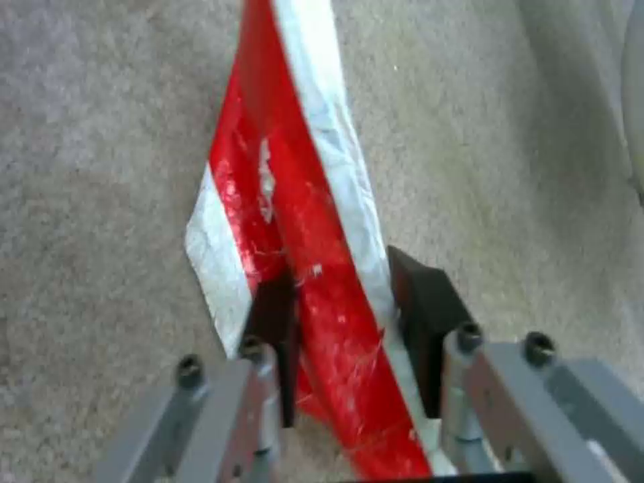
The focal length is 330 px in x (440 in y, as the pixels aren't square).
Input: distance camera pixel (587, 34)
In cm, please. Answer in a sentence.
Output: The depth is 35.5 cm.
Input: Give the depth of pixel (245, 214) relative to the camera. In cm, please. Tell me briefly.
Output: 12.6 cm.
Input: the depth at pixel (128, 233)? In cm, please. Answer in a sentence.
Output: The camera is 12.0 cm from pixel (128, 233).
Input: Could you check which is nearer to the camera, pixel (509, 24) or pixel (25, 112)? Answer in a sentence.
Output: The closer one is pixel (25, 112).
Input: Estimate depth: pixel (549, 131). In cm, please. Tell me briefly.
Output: Depth: 29.1 cm.
